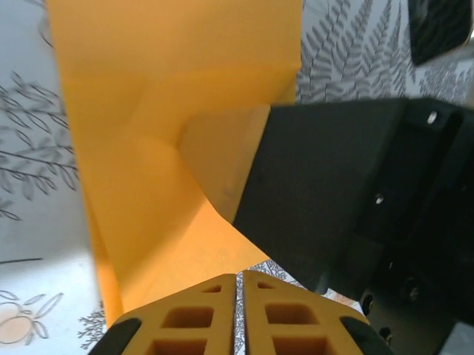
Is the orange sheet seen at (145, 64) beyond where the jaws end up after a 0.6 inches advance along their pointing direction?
yes
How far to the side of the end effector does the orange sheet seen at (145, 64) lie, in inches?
left: 1.2 inches
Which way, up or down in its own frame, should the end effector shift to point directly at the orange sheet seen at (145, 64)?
up
